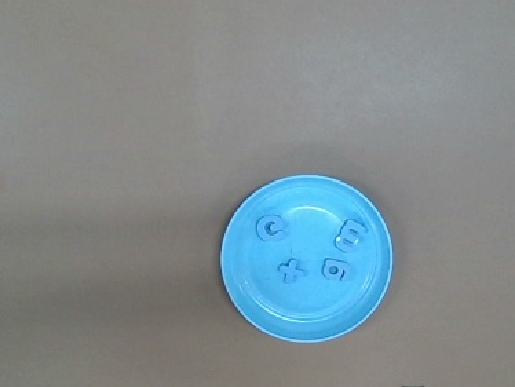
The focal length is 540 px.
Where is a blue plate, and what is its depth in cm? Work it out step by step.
Pixel: (248, 283)
Opposite edges: (219, 258), (393, 258)
Span in pixels = 393 - 219 = 174 px
Physical span ≈ 20.0 cm
Distance = focal length × physical span / span in pixels = 540 × 20.0 / 174 = 62.1 cm
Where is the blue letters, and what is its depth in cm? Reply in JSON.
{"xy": [333, 270], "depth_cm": 63.1}
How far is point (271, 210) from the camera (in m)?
0.63
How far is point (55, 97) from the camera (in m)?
0.61
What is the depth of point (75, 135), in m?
0.62
